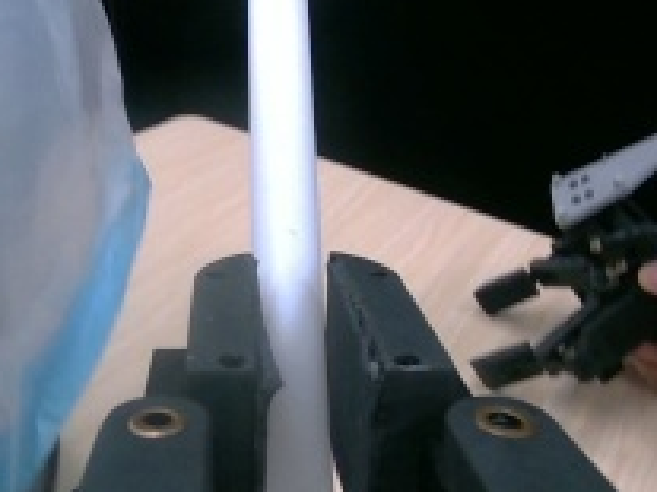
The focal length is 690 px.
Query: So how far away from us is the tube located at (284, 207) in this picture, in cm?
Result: About 11.1 cm.
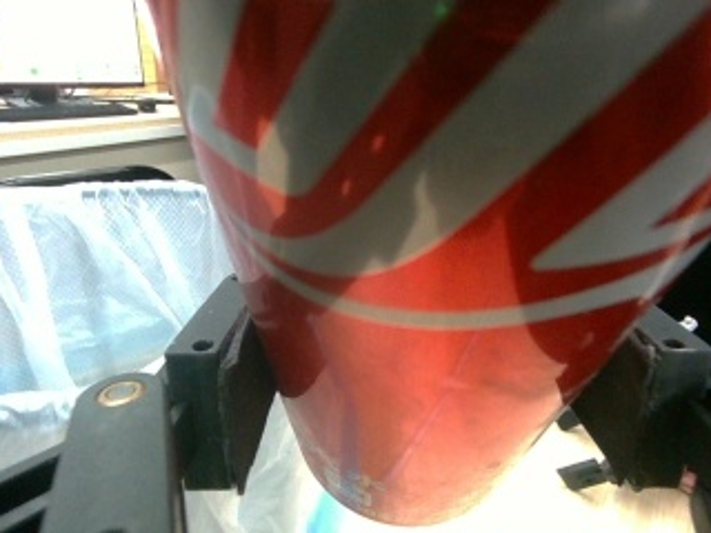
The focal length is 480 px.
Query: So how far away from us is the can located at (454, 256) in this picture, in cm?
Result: About 4.5 cm.
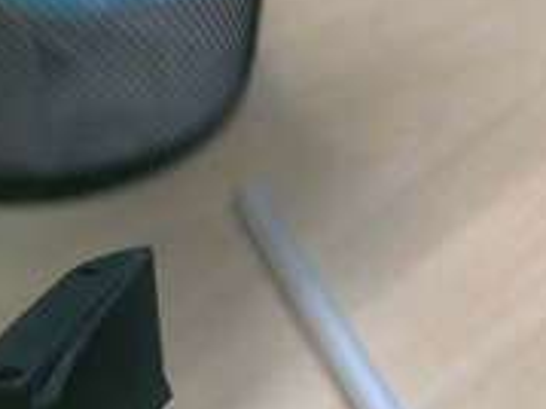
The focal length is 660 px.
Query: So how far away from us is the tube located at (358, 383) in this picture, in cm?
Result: About 21.4 cm.
